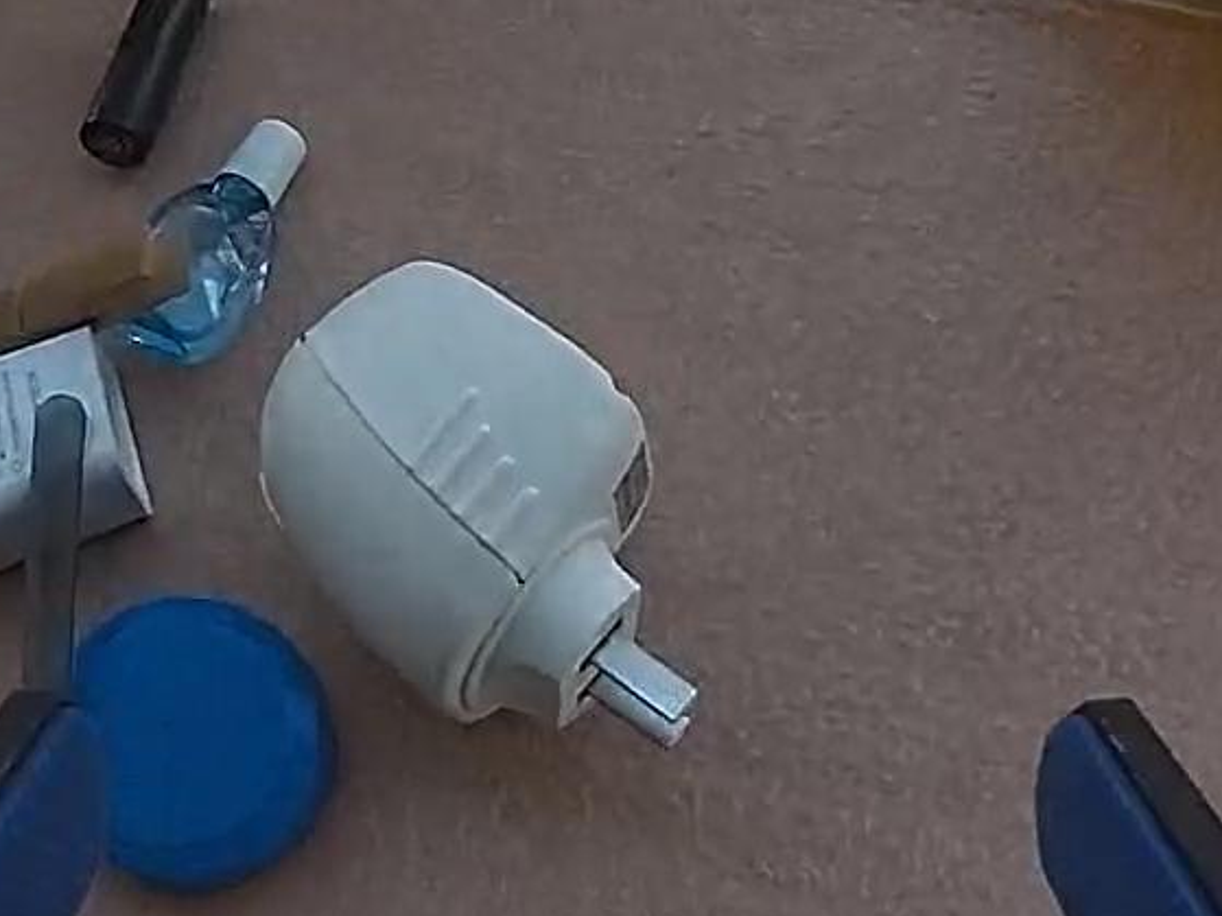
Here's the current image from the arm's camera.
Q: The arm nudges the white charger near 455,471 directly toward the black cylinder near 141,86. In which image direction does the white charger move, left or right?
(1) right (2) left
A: (2) left
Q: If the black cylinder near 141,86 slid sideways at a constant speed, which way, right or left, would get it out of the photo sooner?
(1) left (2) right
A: (1) left
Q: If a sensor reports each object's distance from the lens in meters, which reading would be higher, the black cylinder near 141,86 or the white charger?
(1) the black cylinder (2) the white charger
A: (1) the black cylinder
